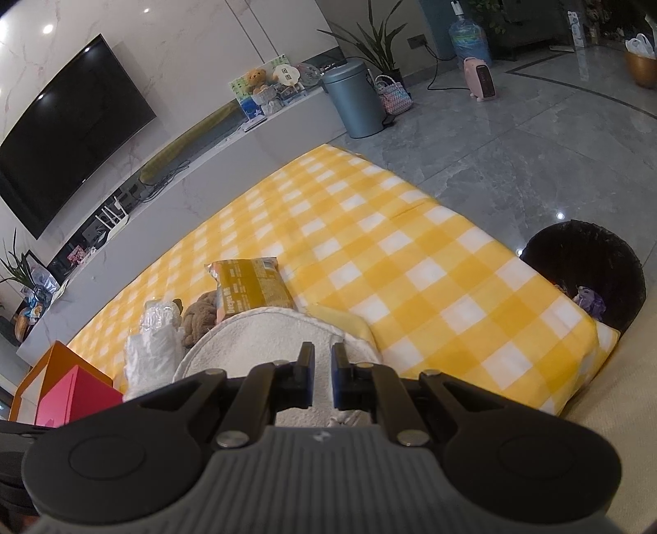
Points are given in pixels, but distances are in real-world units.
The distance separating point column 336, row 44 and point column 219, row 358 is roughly 208.6 centimeters.
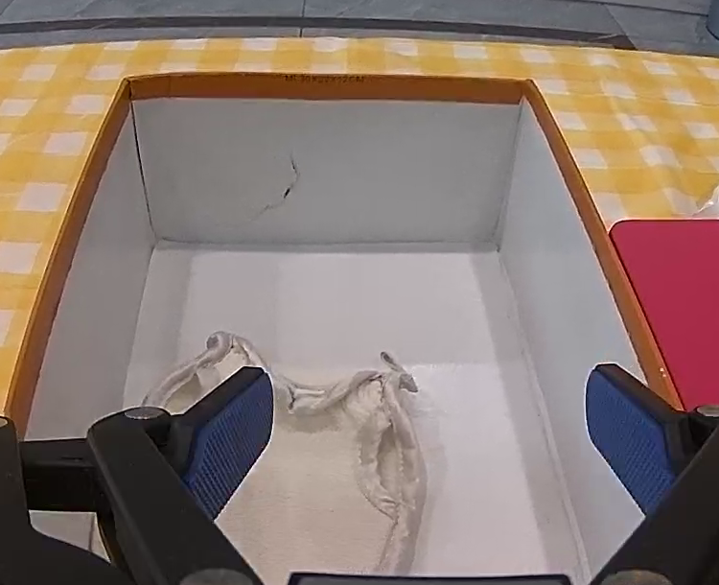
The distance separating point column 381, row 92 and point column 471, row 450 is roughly 18.2 centimeters.
